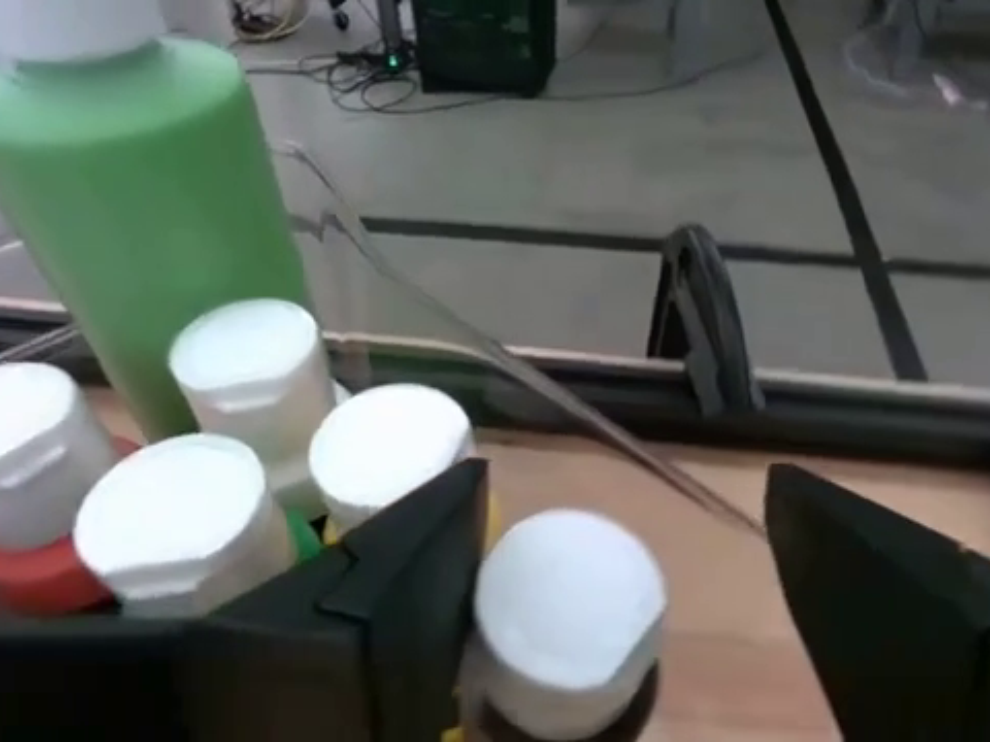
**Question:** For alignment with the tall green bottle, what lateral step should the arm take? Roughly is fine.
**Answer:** left: 3 in

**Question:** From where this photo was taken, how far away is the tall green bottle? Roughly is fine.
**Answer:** around 5 in

